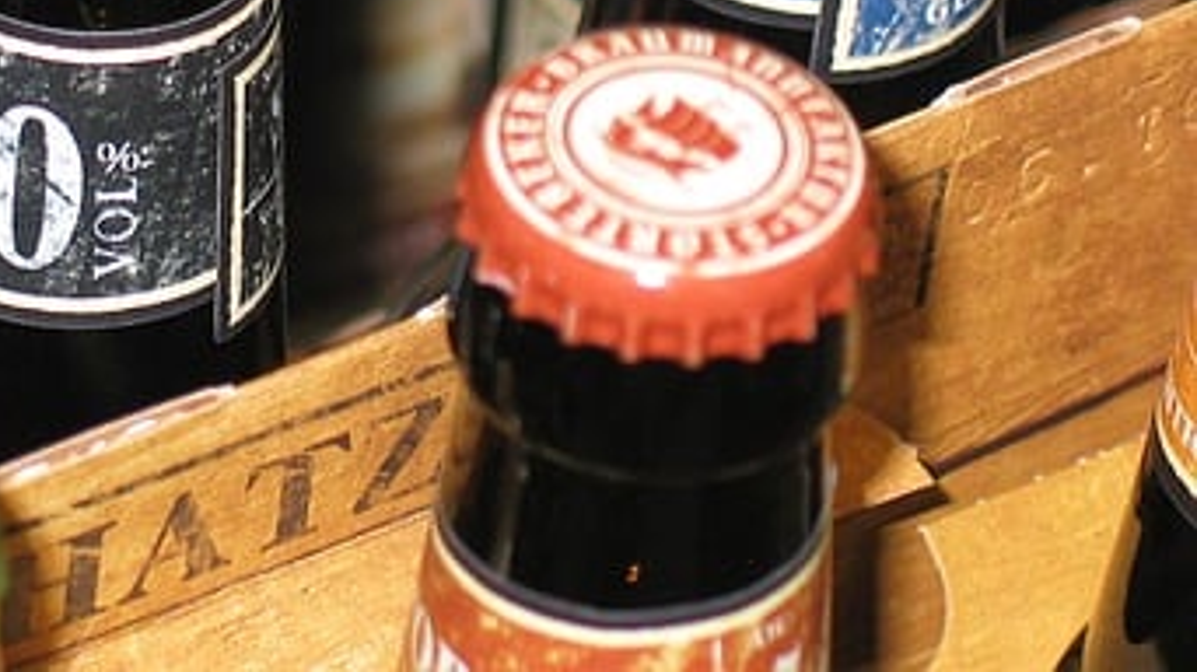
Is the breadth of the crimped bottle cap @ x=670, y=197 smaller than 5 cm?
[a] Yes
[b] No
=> a
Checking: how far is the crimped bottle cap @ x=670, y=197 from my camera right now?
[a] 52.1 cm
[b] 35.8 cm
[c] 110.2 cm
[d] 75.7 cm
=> a
